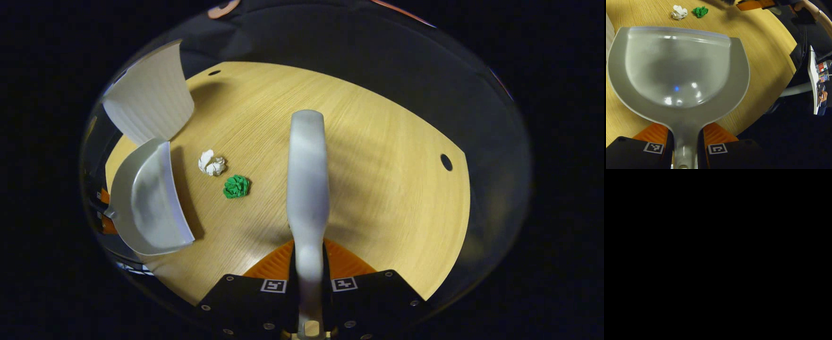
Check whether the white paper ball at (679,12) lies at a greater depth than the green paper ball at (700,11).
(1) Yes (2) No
2
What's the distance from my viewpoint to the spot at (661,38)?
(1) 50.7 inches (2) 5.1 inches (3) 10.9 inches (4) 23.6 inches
2
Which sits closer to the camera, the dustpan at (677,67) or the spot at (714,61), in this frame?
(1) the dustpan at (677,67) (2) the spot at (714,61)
1
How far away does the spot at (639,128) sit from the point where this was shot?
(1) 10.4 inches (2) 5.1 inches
2
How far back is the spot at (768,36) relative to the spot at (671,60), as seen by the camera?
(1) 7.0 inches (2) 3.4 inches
1
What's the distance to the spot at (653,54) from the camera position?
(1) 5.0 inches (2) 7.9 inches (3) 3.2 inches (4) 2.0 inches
1
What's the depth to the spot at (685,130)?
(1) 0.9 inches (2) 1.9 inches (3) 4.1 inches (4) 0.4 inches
3
